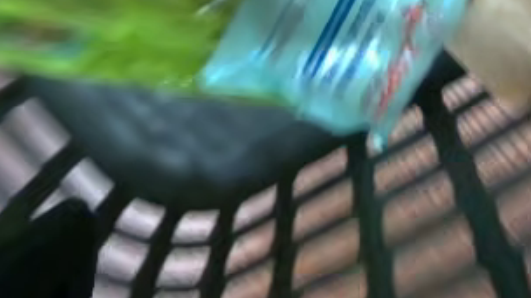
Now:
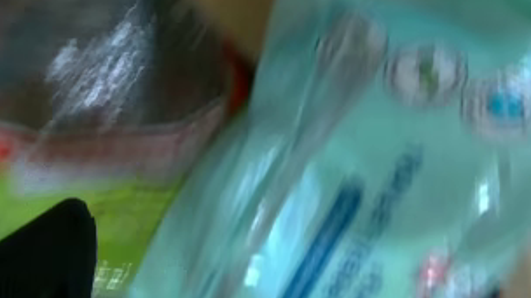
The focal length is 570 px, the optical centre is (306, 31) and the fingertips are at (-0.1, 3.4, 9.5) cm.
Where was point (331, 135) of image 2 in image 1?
out of view
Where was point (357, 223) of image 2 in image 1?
out of view
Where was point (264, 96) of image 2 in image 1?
out of view
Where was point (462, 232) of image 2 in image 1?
out of view
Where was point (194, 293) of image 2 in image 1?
[265, 37]
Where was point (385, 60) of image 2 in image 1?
out of view
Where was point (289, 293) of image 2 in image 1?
[326, 29]
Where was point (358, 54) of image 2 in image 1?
out of view
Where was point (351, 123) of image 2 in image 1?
out of view
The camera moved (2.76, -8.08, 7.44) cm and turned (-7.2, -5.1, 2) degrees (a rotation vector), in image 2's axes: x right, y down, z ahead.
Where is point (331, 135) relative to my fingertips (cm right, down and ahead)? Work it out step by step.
Match in image 1: out of view, so can't triangulate
Depth by eye ≈ 10.5 cm
Right of the camera = (x - centre x) * depth / focal length = (331 - 306) * 10.5 / 570 = 0.5 cm
Down from the camera = (y - centre y) * depth / focal length = (135 - 31) * 10.5 / 570 = 1.9 cm
Offset = (right, down, depth) - fingertips = (0.5, 1.9, 10.5) - (-0.1, 3.4, 9.5) = (0.6, -1.5, 1.0) cm
If I closed now, would that point be between the fingertips? no
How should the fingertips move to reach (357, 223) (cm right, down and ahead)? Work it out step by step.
Match in image 1: out of view, so can't triangulate
Depth by eye ≈ 11.1 cm
Right of the camera = (x - centre x) * depth / focal length = (357 - 306) * 11.1 / 570 = 1.0 cm
Down from the camera = (y - centre y) * depth / focal length = (223 - 31) * 11.1 / 570 = 3.7 cm
Offset = (right, down, depth) - fingertips = (1.0, 3.7, 11.1) - (-0.1, 3.4, 9.5) = (1.1, 0.3, 1.6) cm
If I closed now, would that point be between the fingertips? maybe
